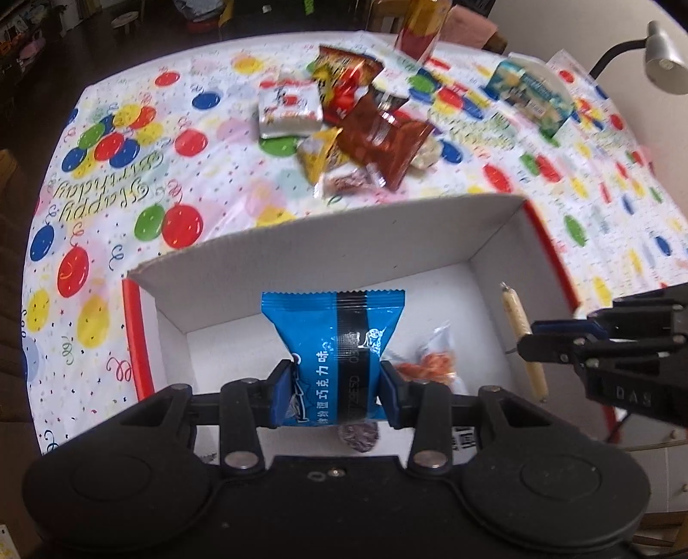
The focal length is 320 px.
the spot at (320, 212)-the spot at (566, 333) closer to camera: the spot at (566, 333)
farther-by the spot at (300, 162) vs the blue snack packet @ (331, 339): 17.7 centimetres
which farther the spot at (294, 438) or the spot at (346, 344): the spot at (294, 438)
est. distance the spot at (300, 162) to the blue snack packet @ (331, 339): 23.9 centimetres
